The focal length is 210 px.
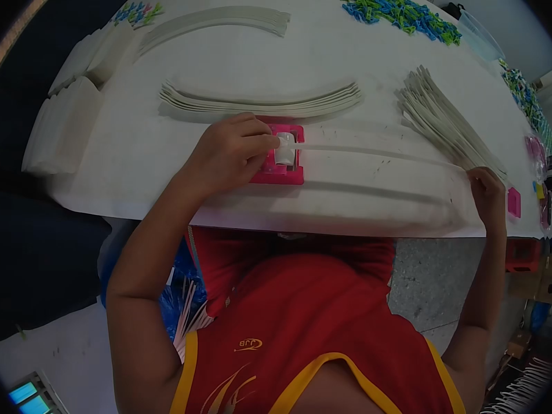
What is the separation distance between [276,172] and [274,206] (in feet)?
0.203

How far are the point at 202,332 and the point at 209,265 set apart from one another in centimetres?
23.5

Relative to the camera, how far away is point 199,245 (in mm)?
473

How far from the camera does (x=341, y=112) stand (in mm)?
367

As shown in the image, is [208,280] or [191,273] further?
[191,273]

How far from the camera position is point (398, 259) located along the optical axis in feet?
3.451

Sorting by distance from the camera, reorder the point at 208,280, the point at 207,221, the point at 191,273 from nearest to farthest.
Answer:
the point at 207,221 → the point at 208,280 → the point at 191,273

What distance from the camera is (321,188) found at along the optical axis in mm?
356

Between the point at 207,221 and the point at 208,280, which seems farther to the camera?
the point at 208,280

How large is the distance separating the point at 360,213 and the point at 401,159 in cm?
15.0

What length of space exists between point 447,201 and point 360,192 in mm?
236

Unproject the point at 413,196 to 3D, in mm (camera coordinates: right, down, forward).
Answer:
(280, -21, 363)

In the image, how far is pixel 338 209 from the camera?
1.173ft

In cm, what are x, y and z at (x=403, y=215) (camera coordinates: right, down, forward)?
(25.0, 1.5, 36.1)

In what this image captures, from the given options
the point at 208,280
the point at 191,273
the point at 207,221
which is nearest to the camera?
the point at 207,221

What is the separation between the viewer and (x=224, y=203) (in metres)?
0.351

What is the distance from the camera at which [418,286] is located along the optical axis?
3.365ft

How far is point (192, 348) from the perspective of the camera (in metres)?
0.199

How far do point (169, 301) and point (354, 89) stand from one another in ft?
3.359

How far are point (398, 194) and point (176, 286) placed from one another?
92.9cm

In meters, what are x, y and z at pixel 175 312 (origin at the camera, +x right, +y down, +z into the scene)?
(-0.466, 0.490, 0.815)

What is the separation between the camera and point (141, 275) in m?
0.240
